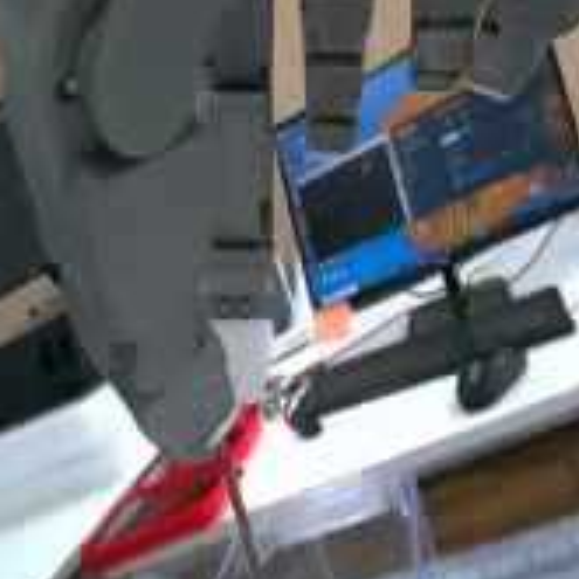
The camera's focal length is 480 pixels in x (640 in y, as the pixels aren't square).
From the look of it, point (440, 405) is 63.2cm from the camera.
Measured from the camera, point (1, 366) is 104.7cm away.
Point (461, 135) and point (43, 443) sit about 93.7cm from each other.
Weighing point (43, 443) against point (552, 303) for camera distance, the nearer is point (552, 303).
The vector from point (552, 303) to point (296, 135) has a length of 55.4cm.
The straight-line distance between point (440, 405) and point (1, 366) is 91.0cm.
